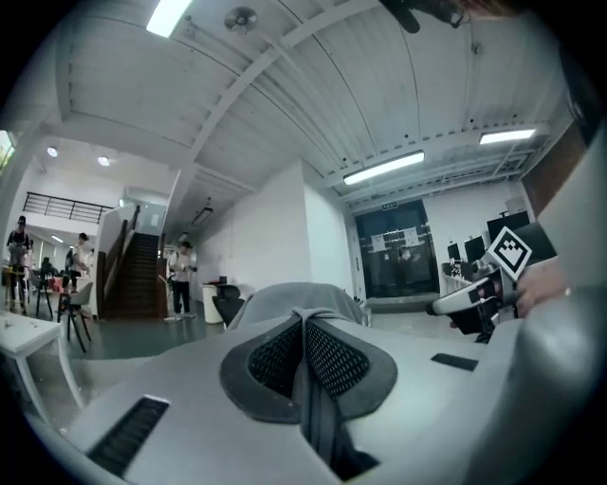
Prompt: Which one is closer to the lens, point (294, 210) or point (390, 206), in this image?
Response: point (294, 210)

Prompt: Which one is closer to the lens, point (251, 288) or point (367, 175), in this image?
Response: point (367, 175)

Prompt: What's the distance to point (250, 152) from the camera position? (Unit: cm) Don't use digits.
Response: one hundred eighty-three centimetres

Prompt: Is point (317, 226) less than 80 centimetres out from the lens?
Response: no

